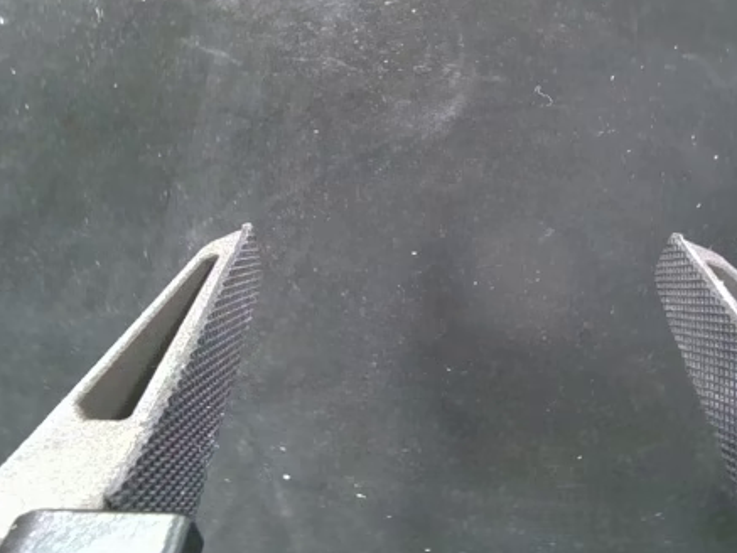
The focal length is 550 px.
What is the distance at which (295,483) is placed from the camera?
182 millimetres

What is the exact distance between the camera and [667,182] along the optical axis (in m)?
0.215

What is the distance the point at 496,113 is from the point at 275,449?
160mm

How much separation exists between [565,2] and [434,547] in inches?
9.57

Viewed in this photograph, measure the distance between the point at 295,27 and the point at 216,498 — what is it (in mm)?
200

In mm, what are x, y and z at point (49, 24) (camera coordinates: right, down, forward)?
(-144, -115, 261)

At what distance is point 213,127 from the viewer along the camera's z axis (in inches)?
9.28

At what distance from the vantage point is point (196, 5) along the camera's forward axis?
10.29 inches

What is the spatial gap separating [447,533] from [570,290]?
0.315 ft

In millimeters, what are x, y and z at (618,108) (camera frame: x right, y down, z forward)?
(109, -73, 229)

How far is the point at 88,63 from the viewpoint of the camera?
0.251 m

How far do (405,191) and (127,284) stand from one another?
0.364ft

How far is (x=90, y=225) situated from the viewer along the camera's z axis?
222mm

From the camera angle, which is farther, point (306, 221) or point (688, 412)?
point (306, 221)

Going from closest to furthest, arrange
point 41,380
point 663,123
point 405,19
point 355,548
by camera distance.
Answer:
point 355,548, point 41,380, point 663,123, point 405,19

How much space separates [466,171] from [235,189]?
0.093 meters

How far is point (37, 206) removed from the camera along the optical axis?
22.6 cm

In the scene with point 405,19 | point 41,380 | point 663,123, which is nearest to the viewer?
point 41,380

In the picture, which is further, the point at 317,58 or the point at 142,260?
the point at 317,58

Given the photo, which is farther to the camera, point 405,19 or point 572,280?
point 405,19

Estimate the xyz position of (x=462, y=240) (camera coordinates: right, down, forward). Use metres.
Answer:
(0.037, -0.014, 0.210)

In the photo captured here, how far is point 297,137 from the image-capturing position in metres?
0.232

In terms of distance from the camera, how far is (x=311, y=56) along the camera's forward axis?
0.247 m
